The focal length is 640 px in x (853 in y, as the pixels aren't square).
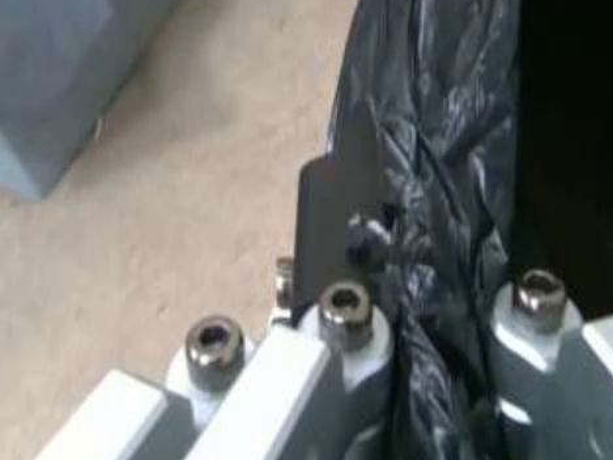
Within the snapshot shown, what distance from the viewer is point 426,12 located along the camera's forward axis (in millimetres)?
113

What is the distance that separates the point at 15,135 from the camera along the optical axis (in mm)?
569

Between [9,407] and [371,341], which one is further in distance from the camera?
[9,407]

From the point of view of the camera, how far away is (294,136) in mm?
599

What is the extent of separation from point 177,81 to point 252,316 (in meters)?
0.246

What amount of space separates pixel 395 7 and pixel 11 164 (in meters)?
0.557

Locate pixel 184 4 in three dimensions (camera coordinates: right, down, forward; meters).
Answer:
(-0.141, -0.197, 0.729)

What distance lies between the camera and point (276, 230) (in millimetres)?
554

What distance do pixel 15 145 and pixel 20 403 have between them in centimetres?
17.1

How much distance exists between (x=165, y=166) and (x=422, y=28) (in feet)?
1.734

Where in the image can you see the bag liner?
(439,203)

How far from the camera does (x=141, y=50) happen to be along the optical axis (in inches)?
27.59

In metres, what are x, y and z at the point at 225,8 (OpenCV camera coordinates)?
(-0.091, -0.188, 0.710)

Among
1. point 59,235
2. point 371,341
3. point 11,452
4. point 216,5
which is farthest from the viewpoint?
point 216,5

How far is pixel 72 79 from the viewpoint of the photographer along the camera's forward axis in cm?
49.9

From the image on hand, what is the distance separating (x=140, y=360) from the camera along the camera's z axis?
52.4cm

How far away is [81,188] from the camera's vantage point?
627 millimetres

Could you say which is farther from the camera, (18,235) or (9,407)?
(18,235)
